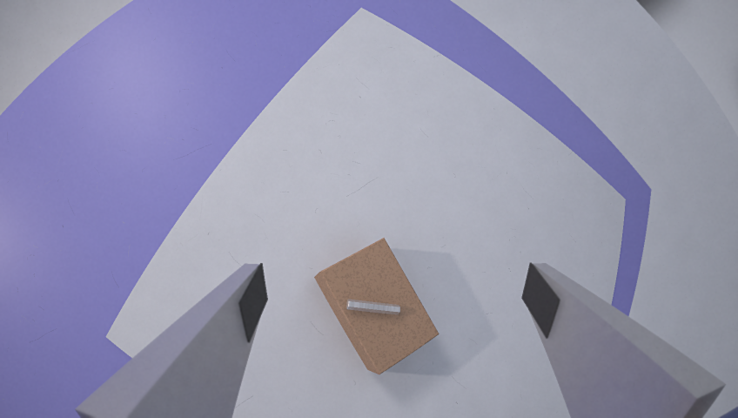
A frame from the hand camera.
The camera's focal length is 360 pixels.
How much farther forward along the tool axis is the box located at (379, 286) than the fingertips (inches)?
~3.0 in
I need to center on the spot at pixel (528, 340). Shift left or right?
Right
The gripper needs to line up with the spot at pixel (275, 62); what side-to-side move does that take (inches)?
Left by 3.5 in
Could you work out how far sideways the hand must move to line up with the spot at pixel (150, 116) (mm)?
Left by 177 mm
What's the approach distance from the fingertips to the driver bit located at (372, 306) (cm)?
~6.3 cm
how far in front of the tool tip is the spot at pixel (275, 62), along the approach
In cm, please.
~19.4 cm
